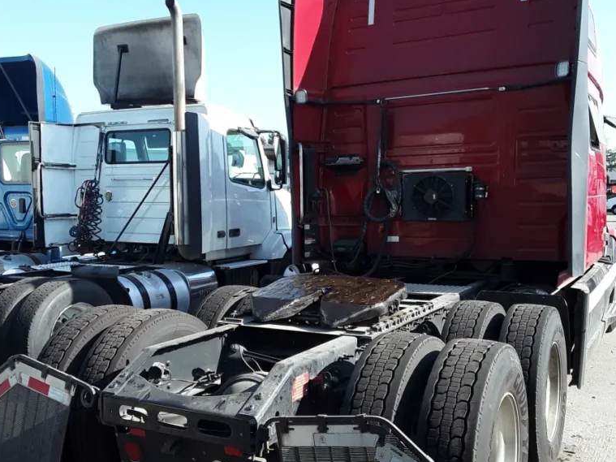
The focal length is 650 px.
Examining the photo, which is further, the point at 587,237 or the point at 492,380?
the point at 587,237

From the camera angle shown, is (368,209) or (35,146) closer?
(368,209)

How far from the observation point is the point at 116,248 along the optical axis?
26.0 feet

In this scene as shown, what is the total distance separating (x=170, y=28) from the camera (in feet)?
25.5

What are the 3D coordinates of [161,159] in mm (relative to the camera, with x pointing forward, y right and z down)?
(7628, -1720, -836)

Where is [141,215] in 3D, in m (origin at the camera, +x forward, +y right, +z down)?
(7.74, -1.98, -0.18)

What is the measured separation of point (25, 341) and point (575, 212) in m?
4.39

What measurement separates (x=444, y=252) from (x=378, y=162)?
3.23 feet

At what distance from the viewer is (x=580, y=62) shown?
4689mm

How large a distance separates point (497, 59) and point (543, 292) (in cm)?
195

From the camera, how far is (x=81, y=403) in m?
2.96

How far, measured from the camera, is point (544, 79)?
5.17 meters

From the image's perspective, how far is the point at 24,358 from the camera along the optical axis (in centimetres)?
307

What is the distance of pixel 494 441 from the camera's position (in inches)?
118

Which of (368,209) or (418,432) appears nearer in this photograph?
(418,432)

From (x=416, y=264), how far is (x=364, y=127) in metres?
1.34

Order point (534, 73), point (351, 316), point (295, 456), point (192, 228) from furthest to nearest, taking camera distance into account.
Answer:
point (192, 228) → point (534, 73) → point (351, 316) → point (295, 456)

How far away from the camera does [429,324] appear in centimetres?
416

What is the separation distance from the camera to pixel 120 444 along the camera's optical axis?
2.88m

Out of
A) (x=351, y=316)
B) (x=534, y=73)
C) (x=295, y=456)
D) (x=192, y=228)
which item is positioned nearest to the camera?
(x=295, y=456)

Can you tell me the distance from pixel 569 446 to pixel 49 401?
342 centimetres

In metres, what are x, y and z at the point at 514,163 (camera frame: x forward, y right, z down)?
(5.39, 1.72, -0.56)

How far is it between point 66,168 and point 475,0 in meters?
5.13
